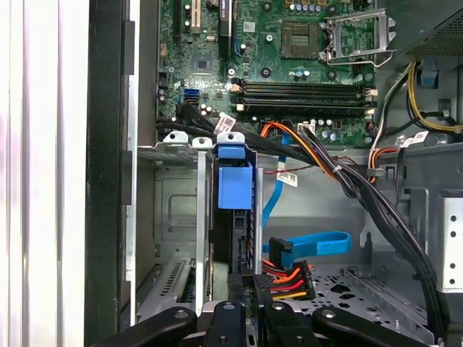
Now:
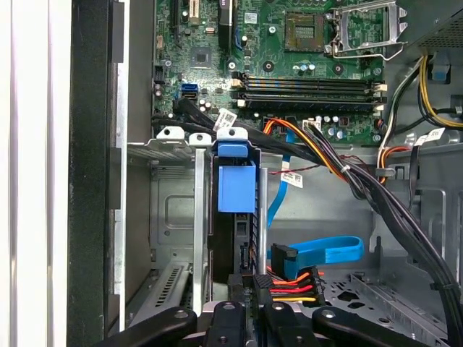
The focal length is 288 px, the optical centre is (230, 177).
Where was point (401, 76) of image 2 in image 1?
[391, 81]
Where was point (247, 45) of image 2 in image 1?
[245, 52]
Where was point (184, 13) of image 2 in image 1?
[187, 22]
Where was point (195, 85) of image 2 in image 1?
[197, 90]
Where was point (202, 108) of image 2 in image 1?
[204, 112]
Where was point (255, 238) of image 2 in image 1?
[252, 233]
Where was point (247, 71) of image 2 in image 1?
[245, 77]
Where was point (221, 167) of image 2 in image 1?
[220, 168]
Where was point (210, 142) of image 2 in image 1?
[211, 145]
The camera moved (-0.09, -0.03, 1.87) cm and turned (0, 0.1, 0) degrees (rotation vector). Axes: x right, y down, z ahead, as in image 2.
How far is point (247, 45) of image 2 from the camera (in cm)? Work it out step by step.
Same point in image 1: (245, 52)
Lens distortion: small
Corrected for the turn = (245, 52) rotated by (0, -0.1, 0) degrees = (244, 52)
Shift in y = 52 - 45 = 7 px, too small to triangulate
Estimated depth: about 30.5 cm
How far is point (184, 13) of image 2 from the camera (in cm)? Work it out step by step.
Same point in image 1: (187, 22)
Lens distortion: small
Corrected for the turn = (187, 22) rotated by (0, -0.1, 0) degrees = (186, 22)
Shift in y = 22 - 13 = 9 px, too small to triangulate
Estimated depth: about 29.1 cm
